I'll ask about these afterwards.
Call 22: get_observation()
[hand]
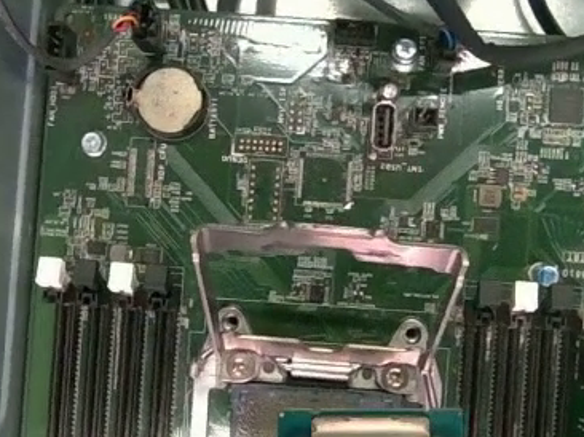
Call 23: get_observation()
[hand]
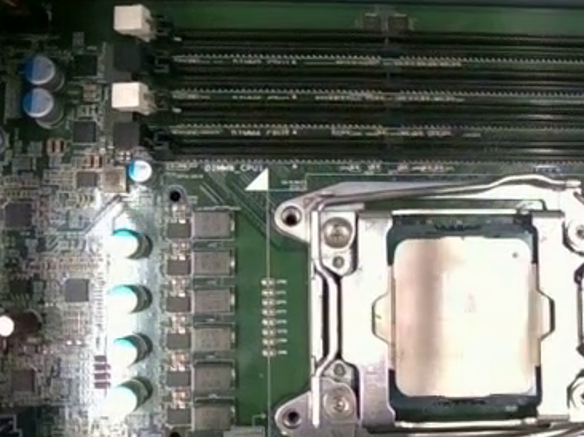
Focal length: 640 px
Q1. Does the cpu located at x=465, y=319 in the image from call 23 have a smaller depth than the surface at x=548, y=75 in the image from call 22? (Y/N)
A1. Y

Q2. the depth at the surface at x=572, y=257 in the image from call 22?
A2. 19.3 cm

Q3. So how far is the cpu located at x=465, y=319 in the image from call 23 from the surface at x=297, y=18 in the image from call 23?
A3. 9.9 cm

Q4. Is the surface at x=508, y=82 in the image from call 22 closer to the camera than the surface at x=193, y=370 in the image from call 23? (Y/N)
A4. N

